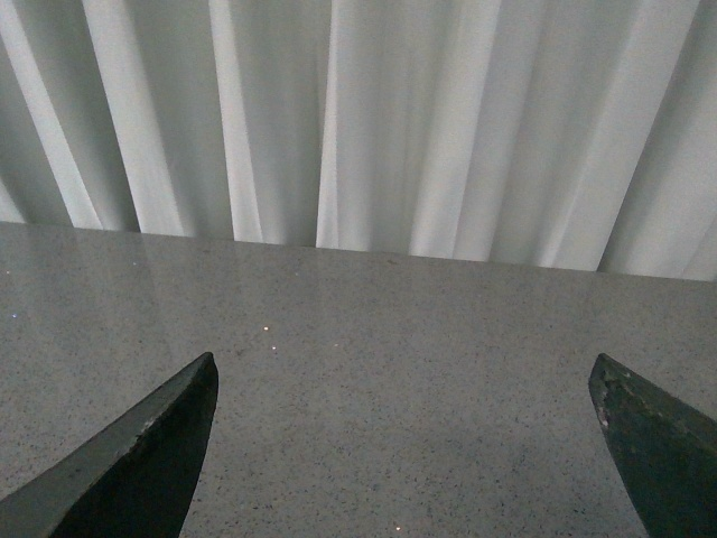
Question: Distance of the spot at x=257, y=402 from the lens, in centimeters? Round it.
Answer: ~43 centimeters

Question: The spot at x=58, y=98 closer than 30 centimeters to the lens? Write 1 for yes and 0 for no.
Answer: 0

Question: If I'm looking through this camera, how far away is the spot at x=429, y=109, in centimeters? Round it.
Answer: ~59 centimeters

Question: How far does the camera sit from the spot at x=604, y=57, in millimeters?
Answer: ~515 millimeters

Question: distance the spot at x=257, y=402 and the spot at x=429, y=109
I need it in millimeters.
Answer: ~427 millimeters

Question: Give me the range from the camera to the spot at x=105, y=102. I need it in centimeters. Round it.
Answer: ~65 centimeters

